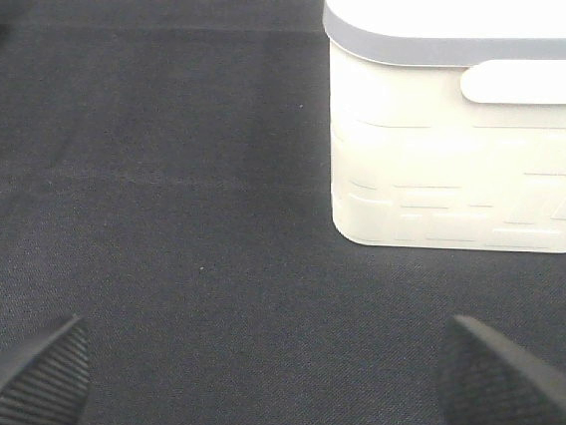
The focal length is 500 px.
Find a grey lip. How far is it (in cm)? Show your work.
Pixel: (393, 50)
Edge pixels: (325, 28), (539, 59)
Apparent size = √((539 - 325)² + (59 - 28)²) = 216 px
True size ≈ 11.5 cm
Depth = focal length · true size / apparent size = 500 · 11.5 / 216 = 26.6 cm
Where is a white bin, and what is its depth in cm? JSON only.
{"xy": [456, 95], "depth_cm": 29.0}
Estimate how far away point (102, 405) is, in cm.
35.2
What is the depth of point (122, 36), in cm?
65.4
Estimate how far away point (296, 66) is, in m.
0.598
